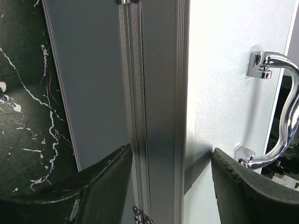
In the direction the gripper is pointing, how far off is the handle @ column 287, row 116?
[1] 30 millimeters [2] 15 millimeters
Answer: [1] 30 millimeters
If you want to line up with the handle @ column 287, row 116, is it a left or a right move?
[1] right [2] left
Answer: [1] right
